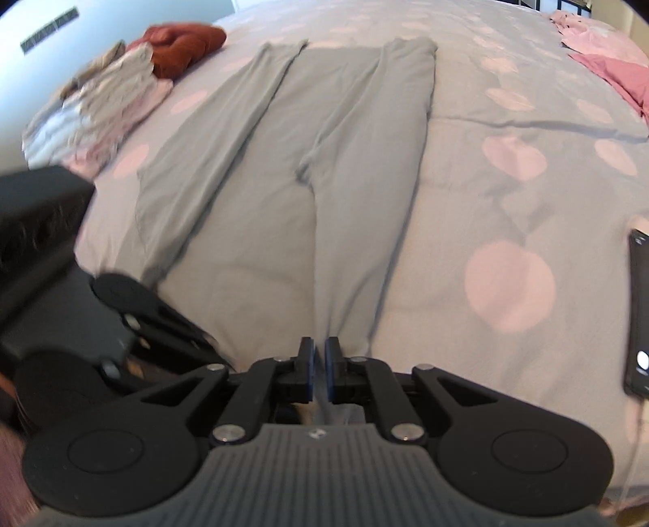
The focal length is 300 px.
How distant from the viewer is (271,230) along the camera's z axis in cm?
24.3

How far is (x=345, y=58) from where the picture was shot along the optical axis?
16.62 inches

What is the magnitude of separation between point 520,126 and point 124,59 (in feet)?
2.026

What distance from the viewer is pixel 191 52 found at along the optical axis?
52.4cm

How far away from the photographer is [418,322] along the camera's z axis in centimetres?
18.5

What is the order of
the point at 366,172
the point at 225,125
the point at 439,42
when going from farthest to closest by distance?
the point at 439,42 > the point at 225,125 > the point at 366,172

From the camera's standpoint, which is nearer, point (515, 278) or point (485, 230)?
point (515, 278)

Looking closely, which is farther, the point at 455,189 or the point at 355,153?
the point at 355,153

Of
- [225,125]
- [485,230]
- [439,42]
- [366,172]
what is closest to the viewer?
[485,230]

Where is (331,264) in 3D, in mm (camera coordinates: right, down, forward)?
(7, -4, 202)

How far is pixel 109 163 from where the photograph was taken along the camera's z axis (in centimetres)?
40.0

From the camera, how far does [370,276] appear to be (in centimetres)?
19.6

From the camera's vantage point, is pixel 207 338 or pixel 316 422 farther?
pixel 207 338

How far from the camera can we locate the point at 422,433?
5.4 cm

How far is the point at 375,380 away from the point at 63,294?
0.527 ft

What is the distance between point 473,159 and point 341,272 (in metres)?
0.175

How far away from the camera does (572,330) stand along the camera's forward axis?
0.508ft

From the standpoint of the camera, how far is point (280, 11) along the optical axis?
0.868 metres

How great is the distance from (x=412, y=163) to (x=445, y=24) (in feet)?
2.098

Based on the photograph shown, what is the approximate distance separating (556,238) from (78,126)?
2.075 feet

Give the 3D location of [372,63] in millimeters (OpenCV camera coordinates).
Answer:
(82, -329, 394)

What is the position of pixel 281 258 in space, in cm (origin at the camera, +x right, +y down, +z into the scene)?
(-2.9, -1.0, 22.8)
